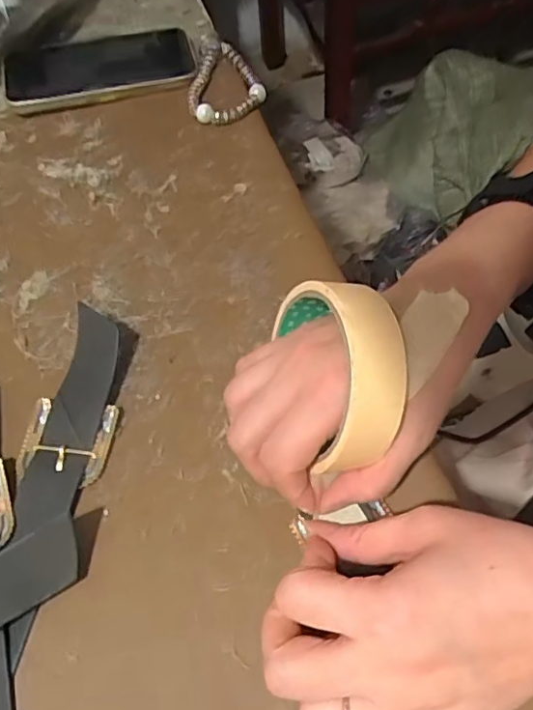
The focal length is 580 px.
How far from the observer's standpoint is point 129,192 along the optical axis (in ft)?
1.423

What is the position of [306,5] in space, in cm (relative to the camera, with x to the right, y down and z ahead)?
(9.2, -78.6, 135.7)

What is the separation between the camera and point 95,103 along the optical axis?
0.492 metres

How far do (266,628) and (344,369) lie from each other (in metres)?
0.114

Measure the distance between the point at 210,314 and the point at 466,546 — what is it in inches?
8.19

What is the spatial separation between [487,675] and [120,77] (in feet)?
1.901

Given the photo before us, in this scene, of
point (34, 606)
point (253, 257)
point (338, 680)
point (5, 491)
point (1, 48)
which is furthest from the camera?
point (1, 48)

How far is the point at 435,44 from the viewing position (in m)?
1.313

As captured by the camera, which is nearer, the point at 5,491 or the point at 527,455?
the point at 5,491

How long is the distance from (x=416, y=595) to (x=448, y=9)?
4.215 feet

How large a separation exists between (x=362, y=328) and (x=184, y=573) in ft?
0.476

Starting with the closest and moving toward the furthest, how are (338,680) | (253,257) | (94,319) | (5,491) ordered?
(338,680), (5,491), (94,319), (253,257)

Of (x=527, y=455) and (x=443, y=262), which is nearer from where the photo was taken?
(x=443, y=262)

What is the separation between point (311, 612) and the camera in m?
0.221

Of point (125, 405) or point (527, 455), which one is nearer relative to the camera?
point (125, 405)

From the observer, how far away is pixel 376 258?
3.915 feet

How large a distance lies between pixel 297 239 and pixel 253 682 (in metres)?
0.269

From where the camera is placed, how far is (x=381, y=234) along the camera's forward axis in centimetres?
119.5

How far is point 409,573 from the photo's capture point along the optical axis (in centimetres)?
21.6

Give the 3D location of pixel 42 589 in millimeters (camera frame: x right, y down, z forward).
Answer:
(-104, 110, 268)

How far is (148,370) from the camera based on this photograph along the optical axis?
34.6 centimetres

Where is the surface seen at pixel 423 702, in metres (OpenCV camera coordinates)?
(0.059, 0.130, 0.207)

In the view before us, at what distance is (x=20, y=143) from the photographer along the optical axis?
470 millimetres
